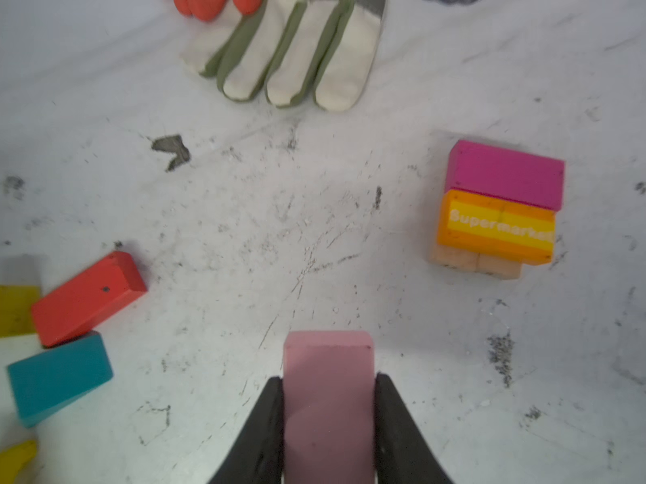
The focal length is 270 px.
- the white marbled desk at pixel 237,259 camera distance: 7.3 inches
- distance camera to the started tower at pixel 497,226: 5.9 inches
- the pale pink wooden bar at pixel 327,356 observed depth: 3.5 inches
- extra camera distance the point at 84,151 compared to the point at 205,464: 1.7 inches
- the point at 77,393 depth (from camera): 6.4 inches
- the point at 619,149 range from camera: 7.2 inches
- depth reading for the point at 81,464: 6.6 inches
